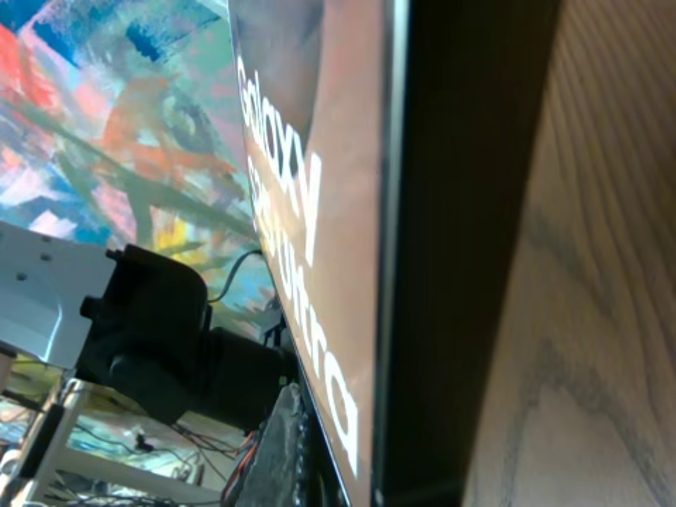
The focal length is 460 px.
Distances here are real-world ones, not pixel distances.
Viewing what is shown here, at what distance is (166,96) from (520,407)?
80.4 centimetres

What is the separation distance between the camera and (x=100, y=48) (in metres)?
0.75

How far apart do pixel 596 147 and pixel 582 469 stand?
0.16 metres

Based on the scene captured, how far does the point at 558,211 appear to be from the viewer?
250 millimetres

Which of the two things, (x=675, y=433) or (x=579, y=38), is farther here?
(x=579, y=38)

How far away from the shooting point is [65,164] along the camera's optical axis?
37.71 inches

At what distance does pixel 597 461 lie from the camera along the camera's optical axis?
0.18 meters

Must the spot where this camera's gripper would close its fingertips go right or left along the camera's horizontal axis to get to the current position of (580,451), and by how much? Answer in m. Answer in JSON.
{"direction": "right", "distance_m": 0.101}

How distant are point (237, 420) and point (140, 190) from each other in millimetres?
834

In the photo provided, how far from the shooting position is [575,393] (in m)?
0.20

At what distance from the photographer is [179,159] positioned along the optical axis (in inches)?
36.47

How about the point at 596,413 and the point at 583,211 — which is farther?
the point at 583,211

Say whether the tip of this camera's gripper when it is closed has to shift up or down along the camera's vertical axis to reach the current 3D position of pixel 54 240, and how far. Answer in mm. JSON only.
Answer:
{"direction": "up", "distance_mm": 42}

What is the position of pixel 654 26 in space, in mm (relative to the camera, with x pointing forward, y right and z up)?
(257, 172, 124)

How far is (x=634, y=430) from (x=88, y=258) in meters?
0.28

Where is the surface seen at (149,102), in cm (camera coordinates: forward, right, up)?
(82.6, -34.9, 28.1)

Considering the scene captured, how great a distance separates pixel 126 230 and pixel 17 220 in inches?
11.65

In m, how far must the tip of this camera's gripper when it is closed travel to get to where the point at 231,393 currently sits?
0.23

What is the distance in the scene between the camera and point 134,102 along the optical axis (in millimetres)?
828

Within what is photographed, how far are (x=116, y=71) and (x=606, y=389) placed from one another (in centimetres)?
86.4

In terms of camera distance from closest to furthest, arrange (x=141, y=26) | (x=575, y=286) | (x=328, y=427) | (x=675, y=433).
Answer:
1. (x=328, y=427)
2. (x=675, y=433)
3. (x=575, y=286)
4. (x=141, y=26)

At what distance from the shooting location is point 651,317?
188mm

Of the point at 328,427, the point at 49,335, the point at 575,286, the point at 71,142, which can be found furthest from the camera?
the point at 71,142

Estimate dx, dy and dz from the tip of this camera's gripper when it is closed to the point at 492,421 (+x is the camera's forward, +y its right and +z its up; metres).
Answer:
(0.127, 0.079, -0.046)

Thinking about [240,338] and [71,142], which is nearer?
[240,338]

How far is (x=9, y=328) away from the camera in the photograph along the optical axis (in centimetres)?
23.6

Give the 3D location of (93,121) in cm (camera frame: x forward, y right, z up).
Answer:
(86.8, -48.1, 25.9)
